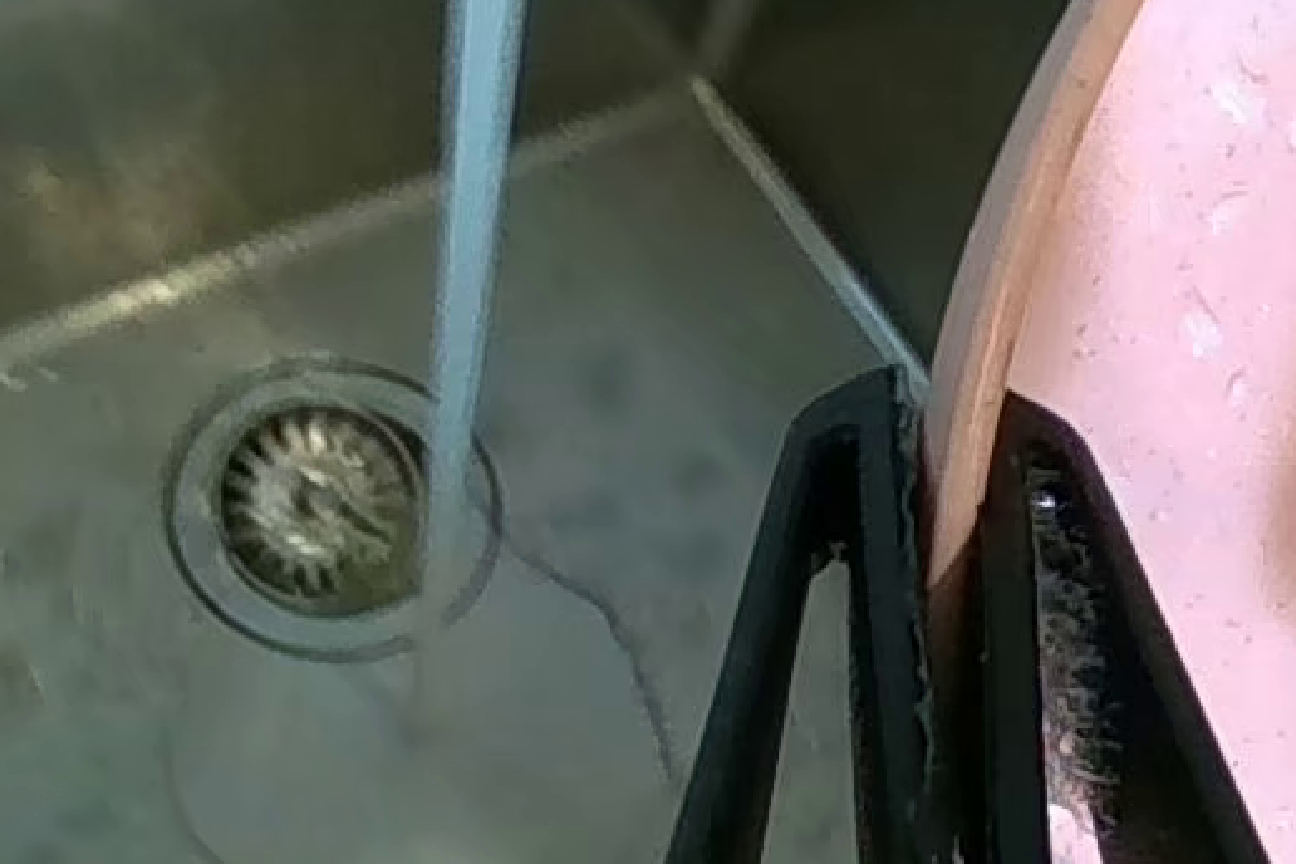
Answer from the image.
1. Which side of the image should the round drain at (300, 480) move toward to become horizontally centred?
right
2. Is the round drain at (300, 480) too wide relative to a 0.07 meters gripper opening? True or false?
true
